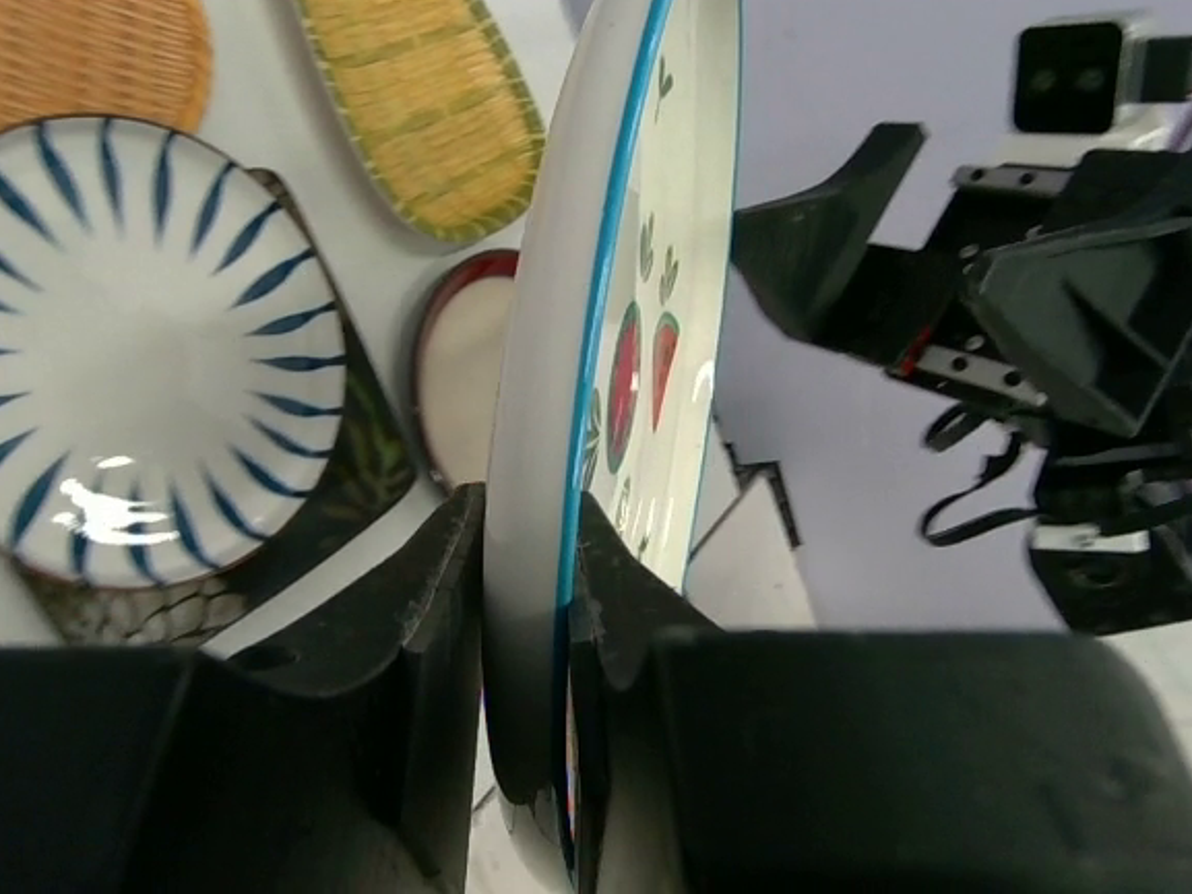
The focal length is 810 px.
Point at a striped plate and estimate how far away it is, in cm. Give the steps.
Pixel: (127, 347)
Edge pixels: (124, 120), (124, 587)
Size in the image = 587 - 120 = 467 px
Real size ≈ 19.6 cm
Depth = focal length × real size / size in the image = 810 × 19.6 / 467 = 34.0 cm
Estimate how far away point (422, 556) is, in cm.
10.6
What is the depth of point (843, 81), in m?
0.63
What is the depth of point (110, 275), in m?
0.34
